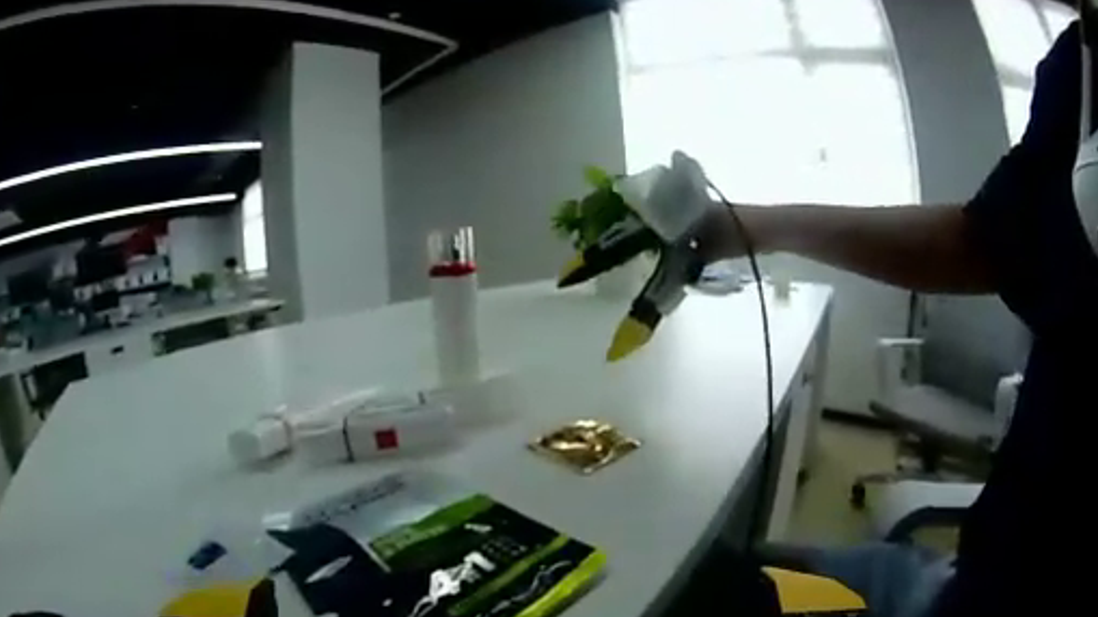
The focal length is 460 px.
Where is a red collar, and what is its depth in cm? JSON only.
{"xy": [451, 270], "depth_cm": 43.4}
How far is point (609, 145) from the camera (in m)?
2.45
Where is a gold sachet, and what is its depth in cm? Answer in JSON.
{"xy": [583, 443], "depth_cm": 32.4}
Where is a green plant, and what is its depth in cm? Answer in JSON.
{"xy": [587, 214], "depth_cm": 114.9}
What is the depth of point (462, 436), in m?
0.35
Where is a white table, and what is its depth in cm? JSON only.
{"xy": [121, 456], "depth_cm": 32.3}
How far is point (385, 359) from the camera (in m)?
0.65
